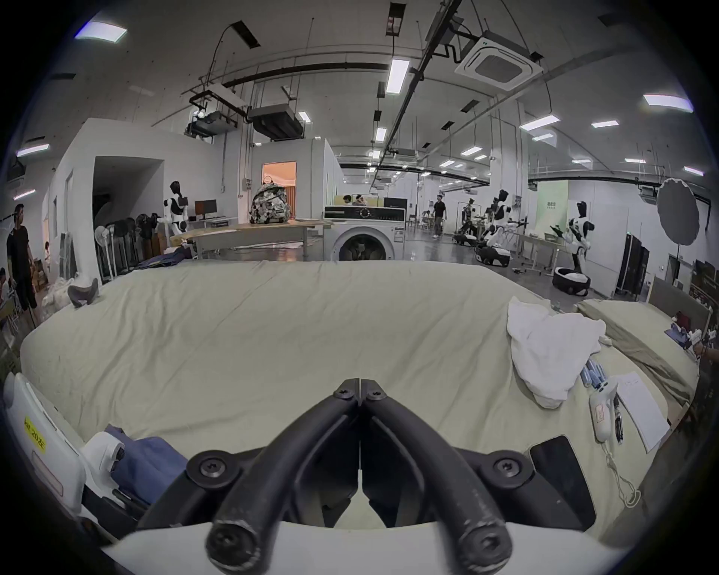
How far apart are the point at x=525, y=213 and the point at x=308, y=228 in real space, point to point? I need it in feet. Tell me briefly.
Around 22.0 feet.

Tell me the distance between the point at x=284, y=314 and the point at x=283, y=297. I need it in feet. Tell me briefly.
Around 0.3 feet.

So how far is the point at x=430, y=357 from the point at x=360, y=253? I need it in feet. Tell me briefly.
Approximately 4.3 feet.

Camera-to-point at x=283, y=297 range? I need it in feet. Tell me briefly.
I'd estimate 1.9 feet.

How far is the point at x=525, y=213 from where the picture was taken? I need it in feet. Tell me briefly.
That's 16.2 feet.

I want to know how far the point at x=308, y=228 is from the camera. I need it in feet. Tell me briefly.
The camera is 4.7 feet from the point at x=308, y=228.

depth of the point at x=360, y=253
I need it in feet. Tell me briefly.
Its depth is about 5.3 feet.

